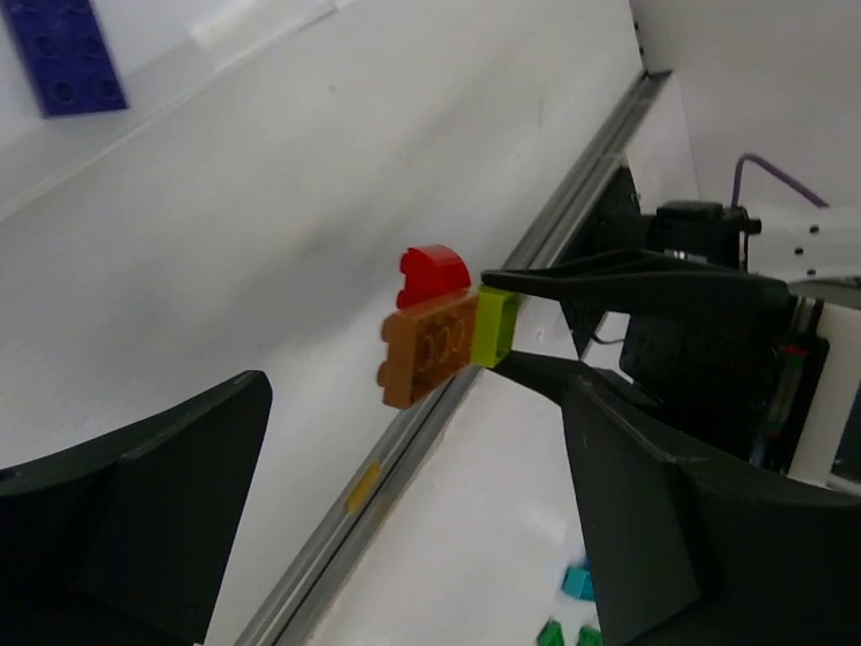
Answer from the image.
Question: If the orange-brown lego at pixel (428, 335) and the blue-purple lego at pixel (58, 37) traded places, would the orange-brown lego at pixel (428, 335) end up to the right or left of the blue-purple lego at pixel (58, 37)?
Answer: Left

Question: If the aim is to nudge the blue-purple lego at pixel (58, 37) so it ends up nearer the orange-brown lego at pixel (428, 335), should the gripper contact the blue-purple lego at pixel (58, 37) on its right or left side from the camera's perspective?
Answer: Left

